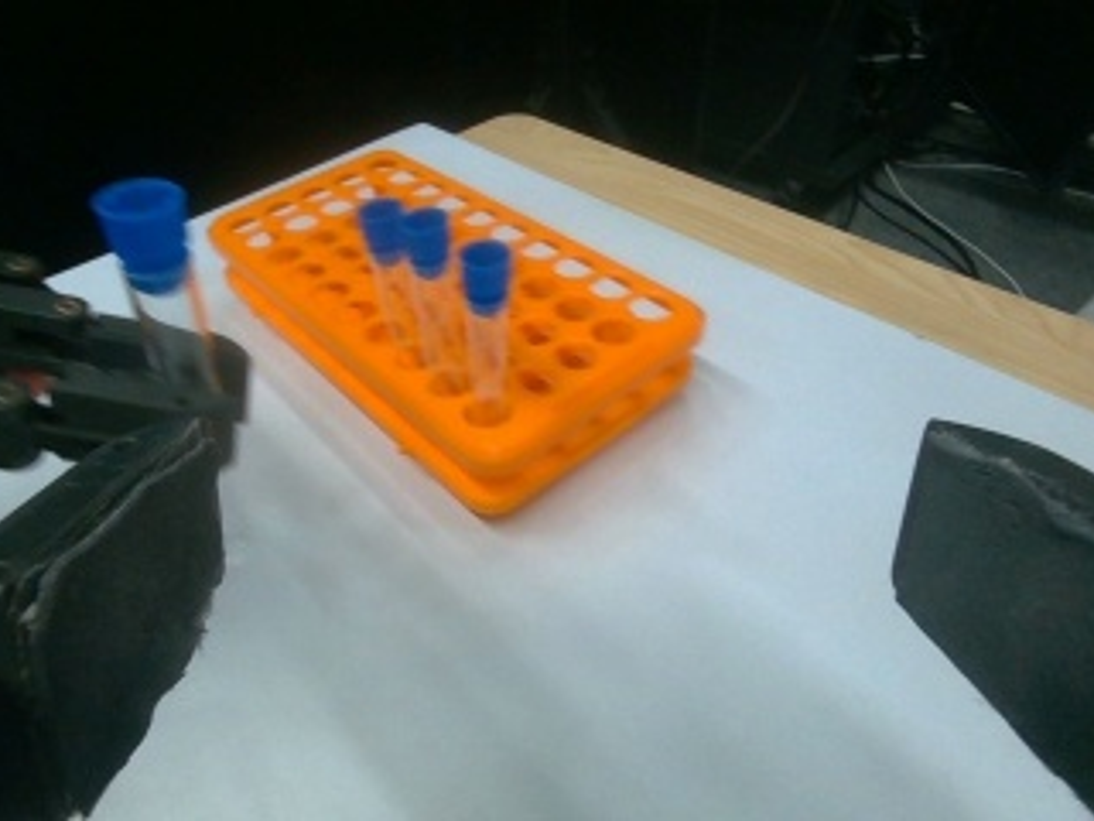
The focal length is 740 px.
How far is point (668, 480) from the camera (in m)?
0.303
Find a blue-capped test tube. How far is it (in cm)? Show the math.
Pixel: (138, 206)
Edges: (130, 180), (210, 388)
Apparent size = √((210 - 130)² + (388 - 180)²) = 223 px
Real size ≈ 4.8 cm
Distance = focal length × real size / apparent size = 740 × 4.8 / 223 = 15.9 cm
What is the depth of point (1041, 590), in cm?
7.0
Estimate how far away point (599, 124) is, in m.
1.511
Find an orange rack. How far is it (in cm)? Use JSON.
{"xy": [606, 333], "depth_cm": 30.8}
